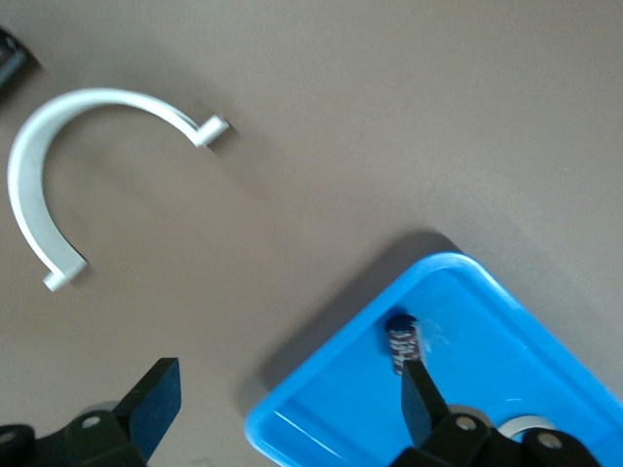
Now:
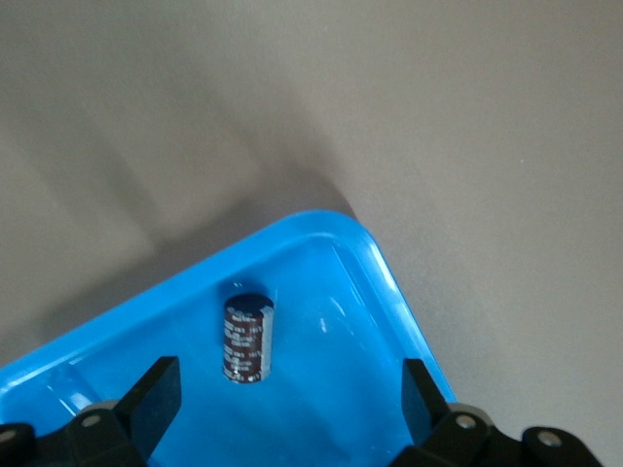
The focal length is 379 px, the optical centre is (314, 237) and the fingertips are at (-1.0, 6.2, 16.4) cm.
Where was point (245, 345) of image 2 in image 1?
[409, 351]
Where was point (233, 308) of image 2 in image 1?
[394, 330]
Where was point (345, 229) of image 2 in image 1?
[455, 261]
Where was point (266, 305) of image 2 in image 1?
[412, 320]
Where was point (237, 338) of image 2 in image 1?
[403, 348]
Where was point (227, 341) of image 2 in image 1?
[395, 352]
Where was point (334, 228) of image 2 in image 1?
[447, 262]
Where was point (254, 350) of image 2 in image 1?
[416, 353]
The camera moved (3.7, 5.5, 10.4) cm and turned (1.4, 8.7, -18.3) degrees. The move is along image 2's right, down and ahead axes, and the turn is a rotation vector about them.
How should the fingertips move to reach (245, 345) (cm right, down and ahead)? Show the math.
Match in image 1: (409, 351)
Lens distortion: small
Corrected for the turn = (409, 351) rotated by (-1.4, -8.7, 18.3) degrees = (310, 374)
Disparity in x = 310 - 245 = 65 px
Pixels from centre = 310 - 314 = -4 px
Depth = (focal length · move right - pixels from centre · move ahead) / disparity = (379 · 3.7 - (-4) · 10.4) / 65 = (1402.3 - (-41.6)) / 65 = 1443.9 / 65 = 22.2 cm
Right of the camera = (x - centre x) · depth / focal length = (245 - 314) · 22.2 / 379 = -4.0 cm
Down from the camera = (y - centre y) · depth / focal length = (345 - 237) · 22.2 / 379 = 6.3 cm
Offset = (right, down, depth) - fingertips = (-4.0, 6.3, 22.2) - (-1.0, 6.2, 16.4) = (-3.0, 0.1, 5.8) cm
If I closed now, would that point be between the fingertips? no
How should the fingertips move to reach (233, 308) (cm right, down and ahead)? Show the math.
Match in image 1: (394, 330)
Lens distortion: small
Corrected for the turn = (394, 330) rotated by (-1.4, -8.7, 18.3) degrees = (302, 350)
Disparity in x = 302 - 233 = 69 px
Pixels from centre = 302 - 314 = -12 px
Depth = (focal length · move right - pixels from centre · move ahead) / disparity = (379 · 3.7 - (-12) · 10.4) / 69 = (1402.3 - (-124.8)) / 69 = 1527.1 / 69 = 22.1 cm
Right of the camera = (x - centre x) · depth / focal length = (233 - 314) · 22.1 / 379 = -4.7 cm
Down from the camera = (y - centre y) · depth / focal length = (308 - 237) · 22.1 / 379 = 4.1 cm
Offset = (right, down, depth) - fingertips = (-4.7, 4.1, 22.1) - (-1.0, 6.2, 16.4) = (-3.7, -2.1, 5.7) cm
If I closed now, would that point be between the fingertips? no
